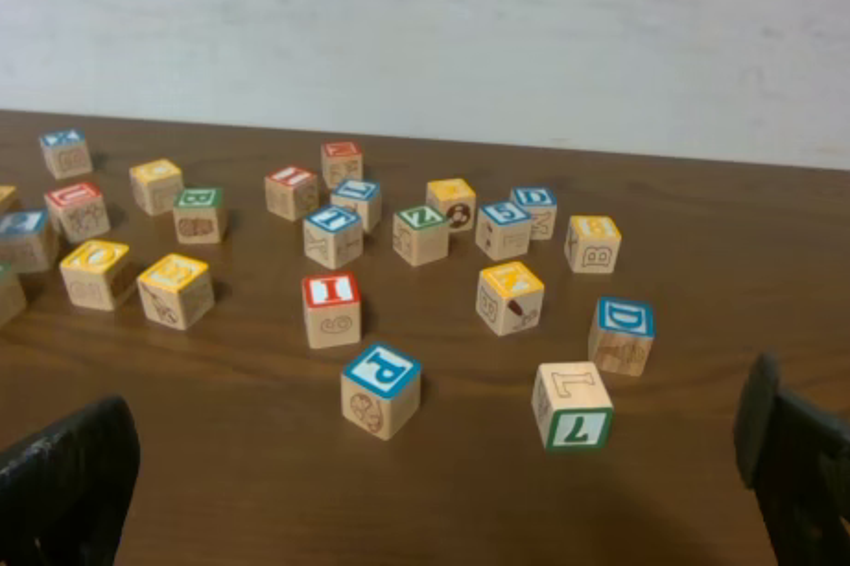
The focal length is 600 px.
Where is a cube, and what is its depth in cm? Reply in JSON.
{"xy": [384, 373], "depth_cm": 29.3}
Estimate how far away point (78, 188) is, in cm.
42.9
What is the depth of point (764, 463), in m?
0.090
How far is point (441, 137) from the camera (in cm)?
62.1
